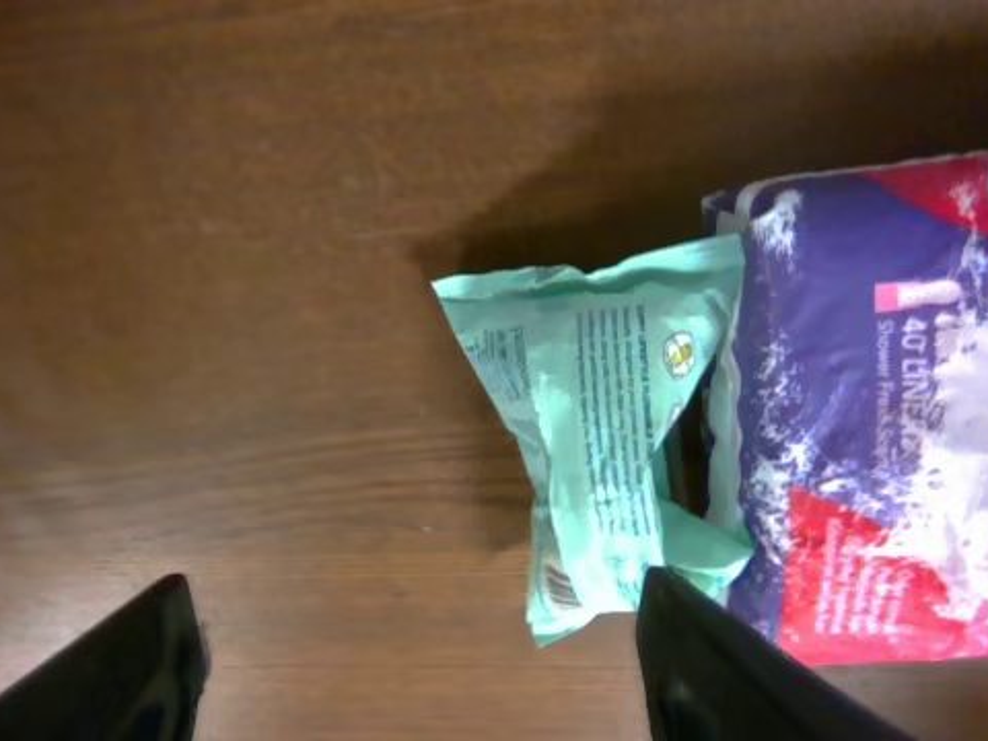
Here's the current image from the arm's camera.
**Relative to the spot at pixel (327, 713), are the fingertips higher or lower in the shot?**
Higher.

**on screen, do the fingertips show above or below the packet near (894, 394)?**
Below.

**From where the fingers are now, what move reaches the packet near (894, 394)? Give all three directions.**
0.109 meters to the right, 0.001 meters up and 0.064 meters forward.

